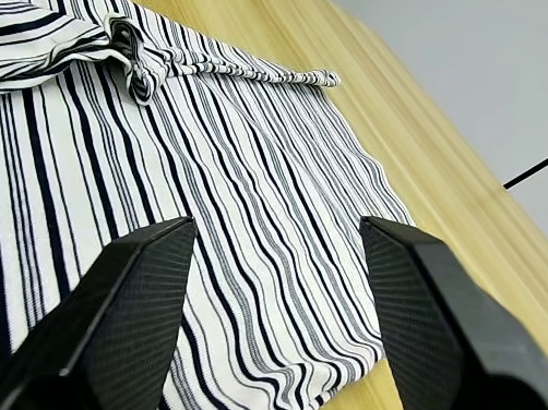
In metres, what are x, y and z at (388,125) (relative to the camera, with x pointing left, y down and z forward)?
(-0.169, -0.117, 0.486)

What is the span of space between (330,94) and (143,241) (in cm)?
39.3

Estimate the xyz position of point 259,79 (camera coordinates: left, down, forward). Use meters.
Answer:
(0.014, -0.120, 0.315)

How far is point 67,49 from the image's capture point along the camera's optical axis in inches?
6.60

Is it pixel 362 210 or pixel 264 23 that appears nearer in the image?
pixel 362 210

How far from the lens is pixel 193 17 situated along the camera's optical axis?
31.8cm

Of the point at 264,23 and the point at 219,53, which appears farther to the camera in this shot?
the point at 264,23

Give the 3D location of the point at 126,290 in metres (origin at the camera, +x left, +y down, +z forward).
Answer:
(0.027, 0.016, 0.062)

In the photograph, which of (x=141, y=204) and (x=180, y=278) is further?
(x=141, y=204)

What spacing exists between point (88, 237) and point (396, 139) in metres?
0.44

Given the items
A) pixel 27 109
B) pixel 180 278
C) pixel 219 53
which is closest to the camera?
pixel 180 278

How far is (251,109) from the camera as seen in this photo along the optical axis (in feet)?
0.91

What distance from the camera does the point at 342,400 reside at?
15.5cm

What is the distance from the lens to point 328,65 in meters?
0.49

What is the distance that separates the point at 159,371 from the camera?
0.08 meters

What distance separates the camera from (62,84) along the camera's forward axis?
0.552 feet

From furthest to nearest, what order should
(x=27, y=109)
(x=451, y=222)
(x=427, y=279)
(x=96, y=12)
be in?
(x=451, y=222) → (x=96, y=12) → (x=27, y=109) → (x=427, y=279)

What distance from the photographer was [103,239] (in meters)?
0.14

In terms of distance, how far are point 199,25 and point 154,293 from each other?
30.9 centimetres

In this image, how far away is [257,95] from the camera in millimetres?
298

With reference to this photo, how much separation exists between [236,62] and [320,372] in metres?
0.26

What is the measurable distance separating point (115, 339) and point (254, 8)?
0.48 meters

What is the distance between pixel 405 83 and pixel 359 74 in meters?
0.25
